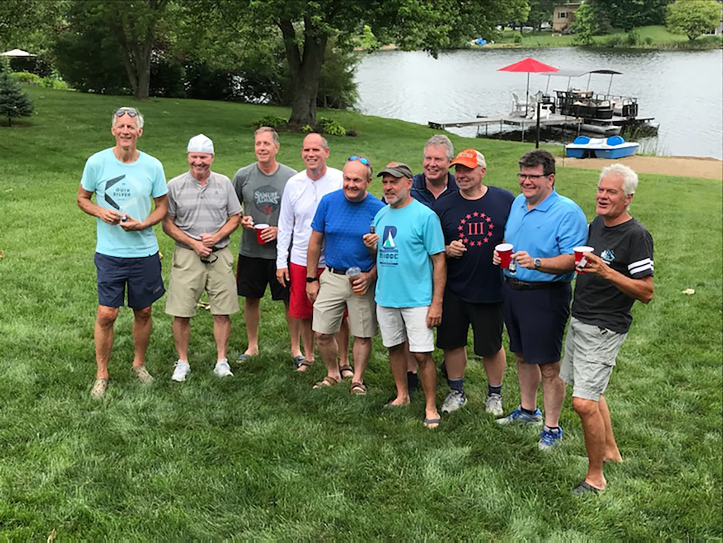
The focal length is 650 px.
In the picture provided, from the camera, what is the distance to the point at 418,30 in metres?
19.8

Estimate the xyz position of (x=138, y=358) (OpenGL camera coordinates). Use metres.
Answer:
(-1.85, -0.72, -5.41)

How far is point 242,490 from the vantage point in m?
3.93

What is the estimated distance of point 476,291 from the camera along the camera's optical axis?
15.9 feet

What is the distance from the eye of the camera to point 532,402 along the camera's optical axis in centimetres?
502

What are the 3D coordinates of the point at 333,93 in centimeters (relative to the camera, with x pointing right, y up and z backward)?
(-139, 878, -3225)

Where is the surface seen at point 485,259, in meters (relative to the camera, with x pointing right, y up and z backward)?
(0.90, 0.09, -4.76)

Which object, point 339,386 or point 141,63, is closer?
point 339,386

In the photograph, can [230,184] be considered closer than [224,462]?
No

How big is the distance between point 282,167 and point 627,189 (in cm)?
303

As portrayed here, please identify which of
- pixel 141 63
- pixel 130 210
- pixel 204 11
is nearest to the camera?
pixel 130 210

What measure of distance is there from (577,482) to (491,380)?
1149 mm

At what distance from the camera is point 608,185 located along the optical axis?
3844 millimetres

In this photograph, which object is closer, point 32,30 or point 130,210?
point 130,210

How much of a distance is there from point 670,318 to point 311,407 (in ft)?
16.0

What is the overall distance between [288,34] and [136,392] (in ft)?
61.0

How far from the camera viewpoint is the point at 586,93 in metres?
35.0

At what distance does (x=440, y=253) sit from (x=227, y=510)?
86.7 inches

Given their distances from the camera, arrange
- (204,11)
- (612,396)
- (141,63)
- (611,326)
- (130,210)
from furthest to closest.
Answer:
(141,63) → (204,11) → (612,396) → (130,210) → (611,326)

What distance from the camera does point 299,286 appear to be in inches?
221

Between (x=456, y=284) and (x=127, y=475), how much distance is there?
2587 mm

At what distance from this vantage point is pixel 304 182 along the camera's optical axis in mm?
5438

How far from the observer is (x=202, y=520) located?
362cm
